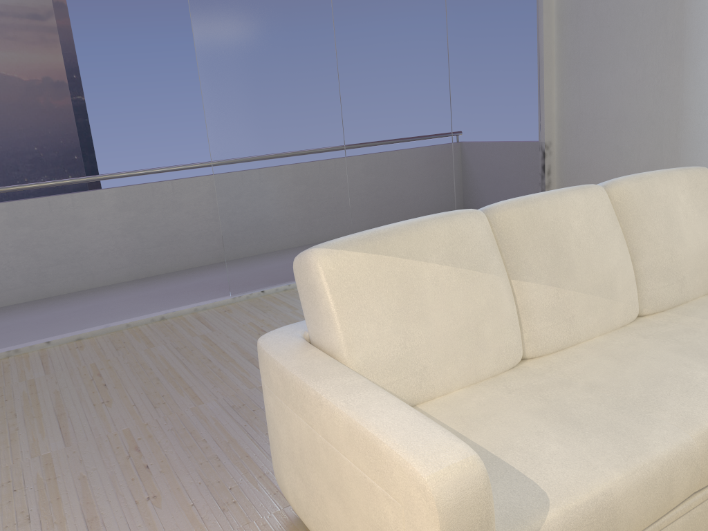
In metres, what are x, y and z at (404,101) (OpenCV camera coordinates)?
(0.38, -1.23, 4.62)

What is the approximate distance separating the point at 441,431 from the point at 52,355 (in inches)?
116

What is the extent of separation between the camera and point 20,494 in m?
2.13

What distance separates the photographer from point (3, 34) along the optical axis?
8612mm

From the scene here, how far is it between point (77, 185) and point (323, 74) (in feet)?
23.2

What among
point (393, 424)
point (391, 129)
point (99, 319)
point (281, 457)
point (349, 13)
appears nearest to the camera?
point (393, 424)

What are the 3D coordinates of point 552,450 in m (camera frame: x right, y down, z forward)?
(0.46, 0.43, 1.41)

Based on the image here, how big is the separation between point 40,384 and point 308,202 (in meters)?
2.07

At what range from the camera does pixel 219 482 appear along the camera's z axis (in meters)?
2.09

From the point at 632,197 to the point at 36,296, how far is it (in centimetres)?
412

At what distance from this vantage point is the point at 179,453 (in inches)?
90.3

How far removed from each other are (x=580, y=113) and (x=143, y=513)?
4.63m

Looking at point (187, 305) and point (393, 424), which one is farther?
point (187, 305)

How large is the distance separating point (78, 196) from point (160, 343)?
5.70 ft

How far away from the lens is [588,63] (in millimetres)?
5022

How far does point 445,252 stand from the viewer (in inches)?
70.5

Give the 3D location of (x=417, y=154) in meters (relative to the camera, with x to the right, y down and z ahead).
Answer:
(0.50, -0.86, 4.77)

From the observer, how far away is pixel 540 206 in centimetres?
201

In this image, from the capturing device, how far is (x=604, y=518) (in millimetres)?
1280

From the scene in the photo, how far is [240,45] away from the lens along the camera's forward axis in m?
3.92

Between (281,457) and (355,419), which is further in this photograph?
(281,457)

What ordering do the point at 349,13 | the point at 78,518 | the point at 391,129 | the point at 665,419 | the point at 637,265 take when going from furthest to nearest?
the point at 391,129
the point at 349,13
the point at 637,265
the point at 78,518
the point at 665,419

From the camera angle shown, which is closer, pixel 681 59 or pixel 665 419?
pixel 665 419
